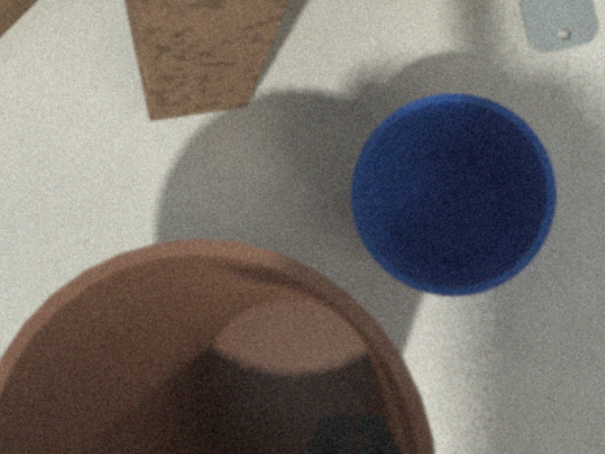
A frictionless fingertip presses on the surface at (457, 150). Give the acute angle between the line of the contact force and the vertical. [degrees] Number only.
74
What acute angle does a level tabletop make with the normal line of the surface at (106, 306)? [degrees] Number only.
8
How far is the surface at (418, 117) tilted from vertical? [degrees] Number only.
7
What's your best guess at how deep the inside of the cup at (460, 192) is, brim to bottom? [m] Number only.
0.04
